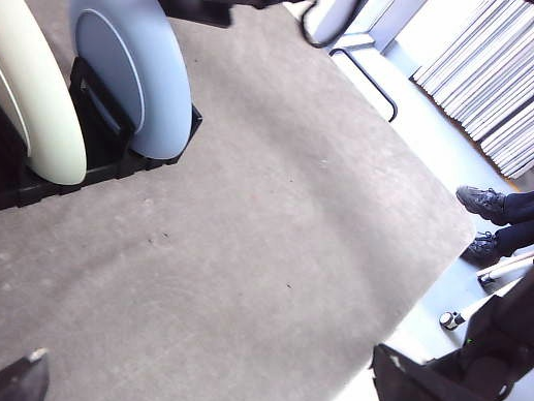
How far away along the pointing direction is the blue plate at pixel (136, 72) from the gripper fingertips (centimetres)? Digits only.
33.9
Operator check: the blue plate at pixel (136, 72) left or right of TCP?
left
Need the vertical delta between the gripper's pointing axis and the blue plate at pixel (136, 72) in end-effector coordinates. In centimetres, please.
up by 7.1
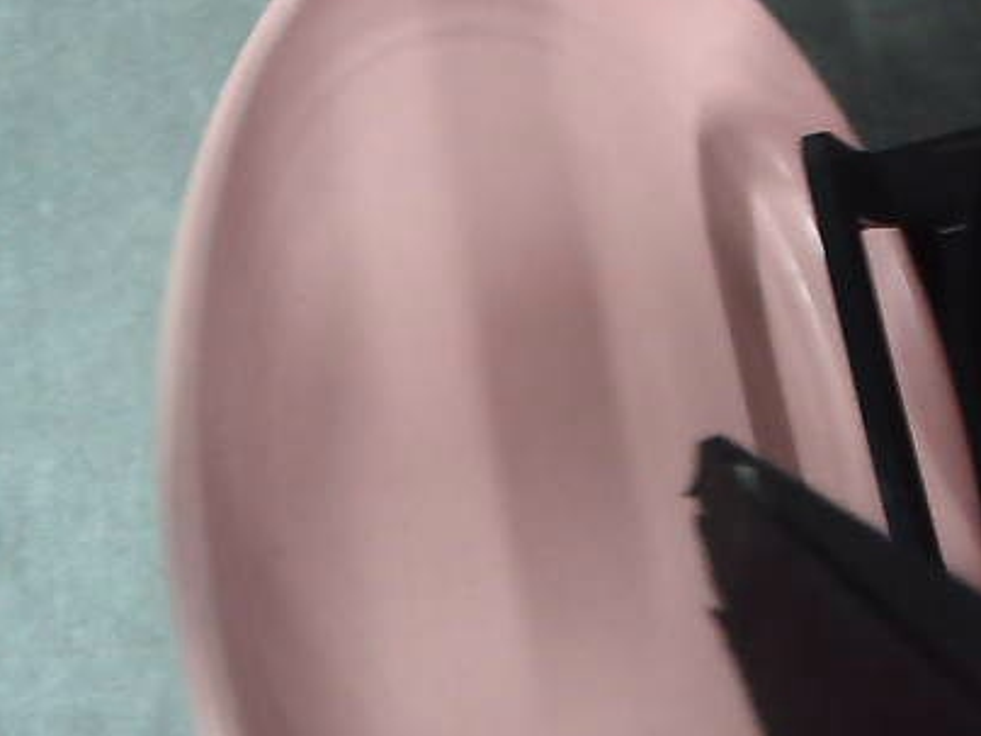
How far away along the pointing direction is the pink plate at pixel (520, 360) from the gripper fingertips (centimetres)? Digits only.
7.1
Operator check: the pink plate at pixel (520, 360) left or right of TCP?
right
